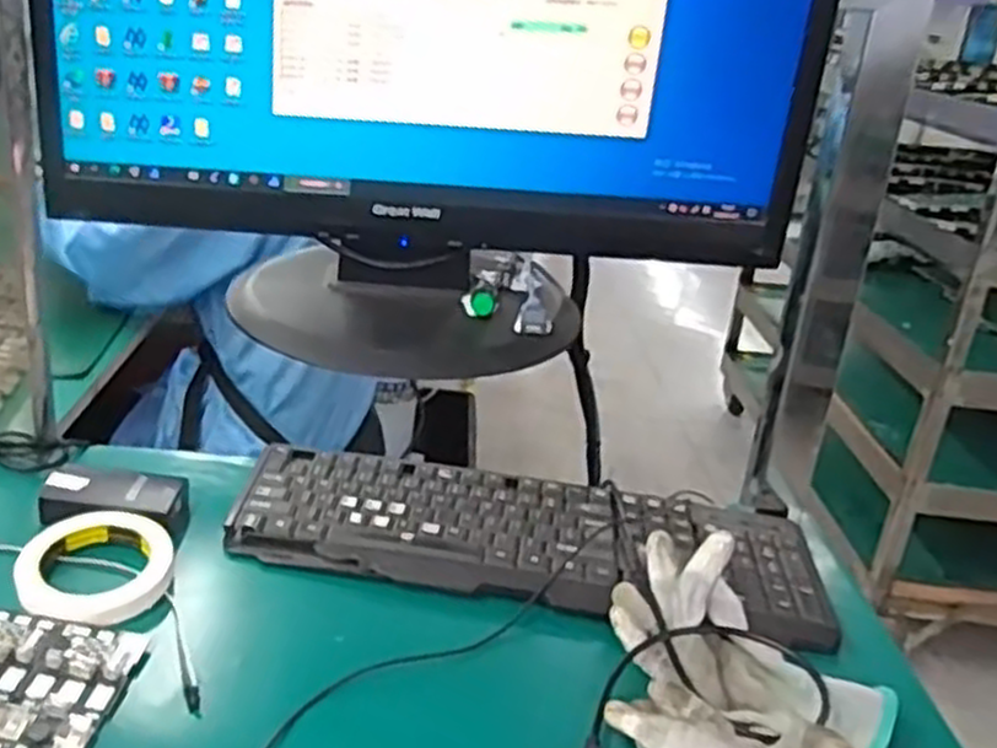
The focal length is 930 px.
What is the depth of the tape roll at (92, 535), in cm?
65.2
